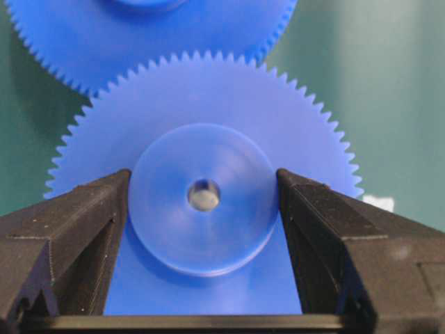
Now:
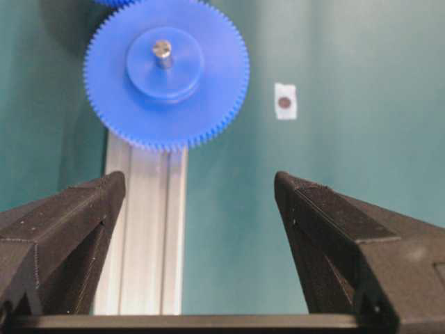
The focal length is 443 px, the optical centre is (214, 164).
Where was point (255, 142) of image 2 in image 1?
hidden
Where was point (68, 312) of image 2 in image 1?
on the gripper
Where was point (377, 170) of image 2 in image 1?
out of view
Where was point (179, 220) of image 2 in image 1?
out of view
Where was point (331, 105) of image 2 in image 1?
out of view
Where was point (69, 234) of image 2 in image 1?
on the gripper
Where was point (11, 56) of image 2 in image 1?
out of view
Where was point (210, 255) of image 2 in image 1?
out of view
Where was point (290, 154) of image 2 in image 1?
hidden
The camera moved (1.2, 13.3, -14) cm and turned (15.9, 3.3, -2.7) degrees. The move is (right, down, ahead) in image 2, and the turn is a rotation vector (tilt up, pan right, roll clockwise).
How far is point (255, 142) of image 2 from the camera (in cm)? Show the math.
In image 1: hidden, so can't triangulate
Depth by eye ~ 35.7 cm
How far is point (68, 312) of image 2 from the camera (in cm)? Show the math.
In image 1: it moves with the camera, so can't triangulate
Depth by eye ~ 12.2 cm
